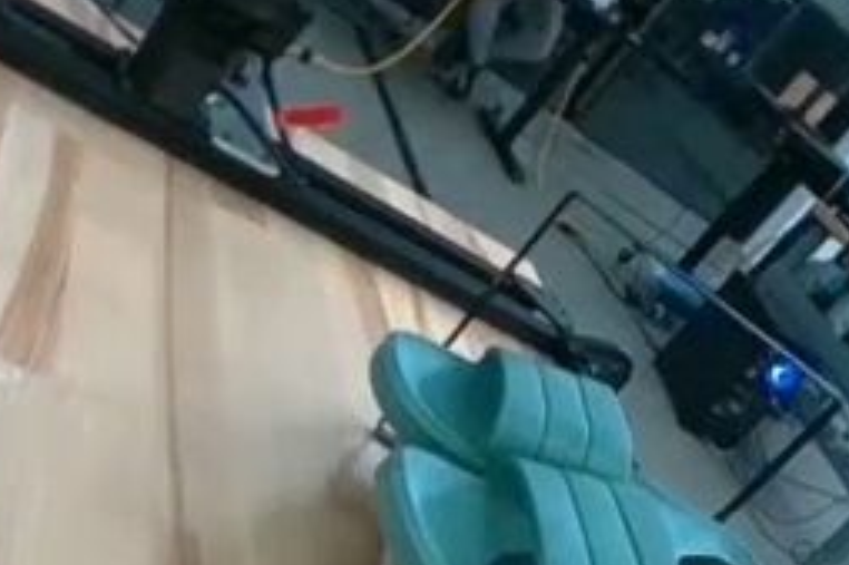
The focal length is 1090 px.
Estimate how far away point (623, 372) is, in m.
0.934
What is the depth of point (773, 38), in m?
4.886
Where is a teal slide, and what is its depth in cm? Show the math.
Location: (489, 412)
Edge pixels: (372, 390), (629, 434)
Size in pixels = sqrt((629 - 372)**2 + (434 - 390)**2) = 261 px
Actual size ~ 13.4 cm
Depth = focal length * actual size / size in pixels = 1090 * 13.4 / 261 = 56.0 cm
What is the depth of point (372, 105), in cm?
426.8
